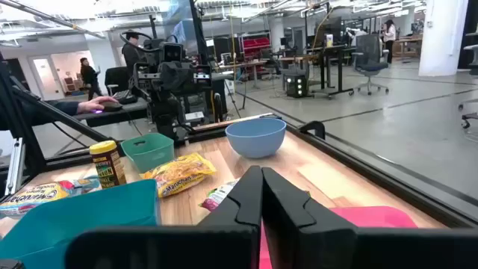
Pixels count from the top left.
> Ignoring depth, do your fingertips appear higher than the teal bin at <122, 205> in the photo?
Yes.
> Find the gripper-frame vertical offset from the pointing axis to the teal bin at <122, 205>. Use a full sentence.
The up/down offset of the teal bin at <122, 205> from the tool axis, in the gripper frame, is 193 mm down.
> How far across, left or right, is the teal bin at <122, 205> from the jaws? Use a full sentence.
In the left-right direction, the teal bin at <122, 205> is displaced from the claw by 204 mm left.
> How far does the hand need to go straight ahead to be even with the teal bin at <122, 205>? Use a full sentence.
The approach depth from the fingertips to the teal bin at <122, 205> is about 238 mm.
